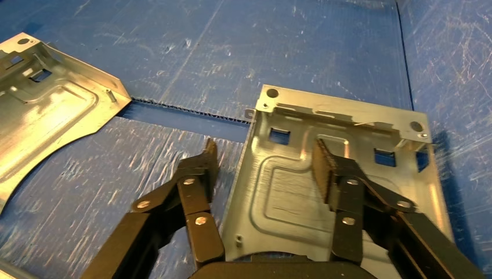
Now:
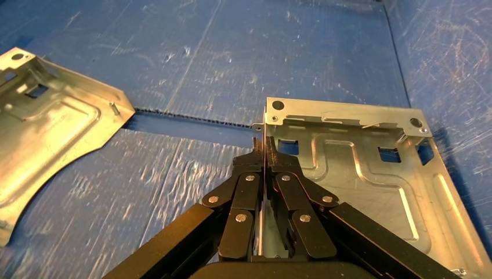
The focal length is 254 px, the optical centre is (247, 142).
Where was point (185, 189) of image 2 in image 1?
hidden
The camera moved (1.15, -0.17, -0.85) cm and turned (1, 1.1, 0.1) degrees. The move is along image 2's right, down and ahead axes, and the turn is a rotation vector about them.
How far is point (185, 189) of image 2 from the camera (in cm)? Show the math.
Match in image 1: hidden, so can't triangulate
Estimated depth ~ 18.9 cm
